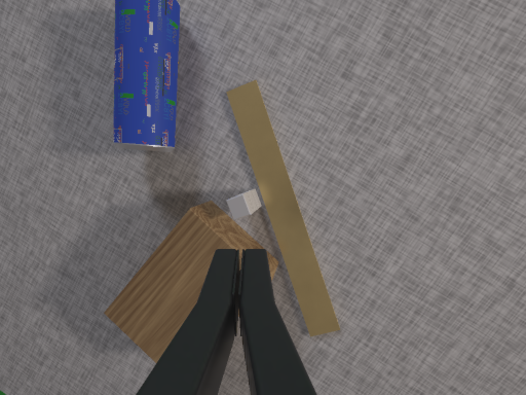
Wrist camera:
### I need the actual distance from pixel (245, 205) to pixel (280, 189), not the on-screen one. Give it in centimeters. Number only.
5.4

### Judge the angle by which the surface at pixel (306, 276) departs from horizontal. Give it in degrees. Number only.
0

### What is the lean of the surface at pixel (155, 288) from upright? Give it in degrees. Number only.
90

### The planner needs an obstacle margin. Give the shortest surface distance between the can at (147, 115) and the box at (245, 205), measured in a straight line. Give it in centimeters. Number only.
7.3

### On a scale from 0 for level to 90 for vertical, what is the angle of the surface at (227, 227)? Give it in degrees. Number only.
90

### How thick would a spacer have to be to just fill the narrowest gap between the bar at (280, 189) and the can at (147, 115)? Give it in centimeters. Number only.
4.5

